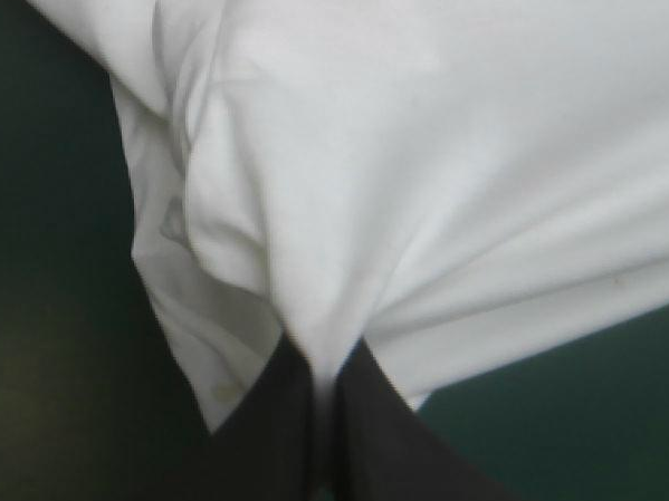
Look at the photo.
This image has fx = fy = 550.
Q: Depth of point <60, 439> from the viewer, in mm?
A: Point <60, 439> appears at a camera distance of 183 millimetres.
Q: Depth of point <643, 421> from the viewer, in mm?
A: Point <643, 421> appears at a camera distance of 210 millimetres.
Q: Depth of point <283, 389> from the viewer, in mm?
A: Point <283, 389> appears at a camera distance of 90 millimetres.
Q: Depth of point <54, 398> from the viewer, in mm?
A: Point <54, 398> appears at a camera distance of 183 millimetres.
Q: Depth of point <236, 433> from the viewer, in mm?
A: Point <236, 433> appears at a camera distance of 78 millimetres.
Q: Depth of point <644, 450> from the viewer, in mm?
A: Point <644, 450> appears at a camera distance of 210 millimetres.
